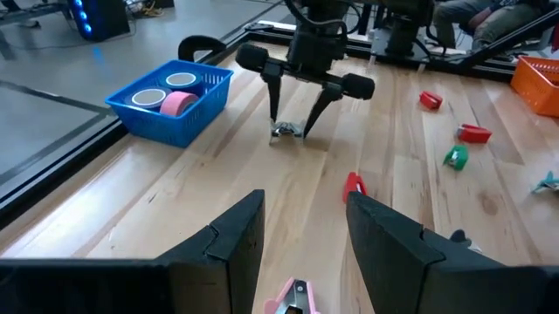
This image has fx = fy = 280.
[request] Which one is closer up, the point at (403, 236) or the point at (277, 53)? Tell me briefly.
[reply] The point at (403, 236) is closer.
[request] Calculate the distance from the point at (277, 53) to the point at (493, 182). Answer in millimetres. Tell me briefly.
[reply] It comes to 510 mm.
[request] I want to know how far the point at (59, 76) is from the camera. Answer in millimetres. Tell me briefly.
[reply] 2234 mm from the camera.
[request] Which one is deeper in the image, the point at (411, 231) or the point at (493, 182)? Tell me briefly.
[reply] The point at (493, 182) is the farther one.
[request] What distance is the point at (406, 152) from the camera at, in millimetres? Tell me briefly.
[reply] The depth is 410 mm.
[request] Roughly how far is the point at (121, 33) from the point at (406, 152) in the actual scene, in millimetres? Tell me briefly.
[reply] Somewhere around 3463 mm.
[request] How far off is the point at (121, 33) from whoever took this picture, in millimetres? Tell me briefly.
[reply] I'd say 2988 mm.
